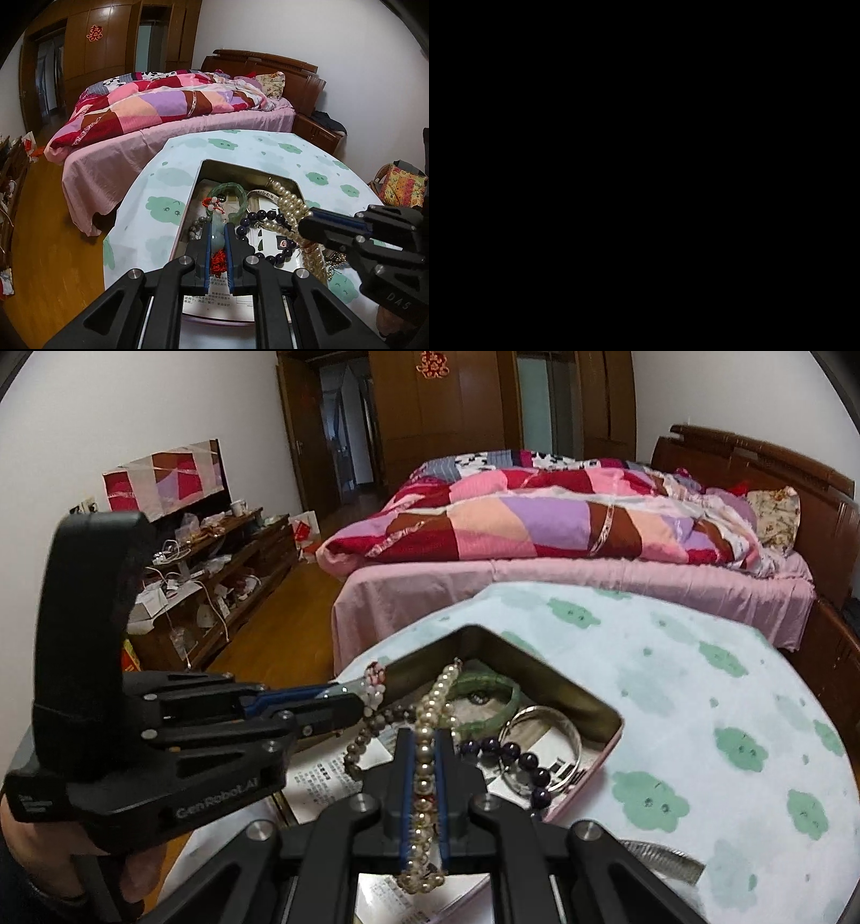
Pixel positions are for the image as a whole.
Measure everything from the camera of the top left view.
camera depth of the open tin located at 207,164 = 0.233m
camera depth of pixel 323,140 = 1.297m
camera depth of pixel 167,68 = 2.475m
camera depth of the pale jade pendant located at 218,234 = 0.108m
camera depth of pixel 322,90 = 1.249m
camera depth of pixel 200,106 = 0.873m
